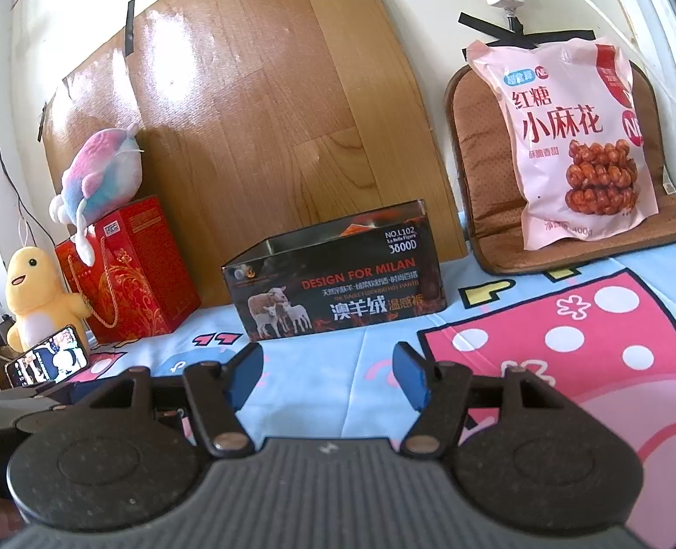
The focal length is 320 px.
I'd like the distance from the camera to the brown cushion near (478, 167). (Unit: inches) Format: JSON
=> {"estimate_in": 14.1}
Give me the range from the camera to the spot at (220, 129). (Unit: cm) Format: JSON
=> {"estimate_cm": 39.8}
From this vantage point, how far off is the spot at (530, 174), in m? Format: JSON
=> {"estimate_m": 0.284}
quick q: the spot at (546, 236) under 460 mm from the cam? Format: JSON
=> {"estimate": true}
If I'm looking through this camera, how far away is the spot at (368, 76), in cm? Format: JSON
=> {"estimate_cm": 33.3}
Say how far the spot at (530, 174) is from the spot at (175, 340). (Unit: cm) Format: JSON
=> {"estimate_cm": 46.7}
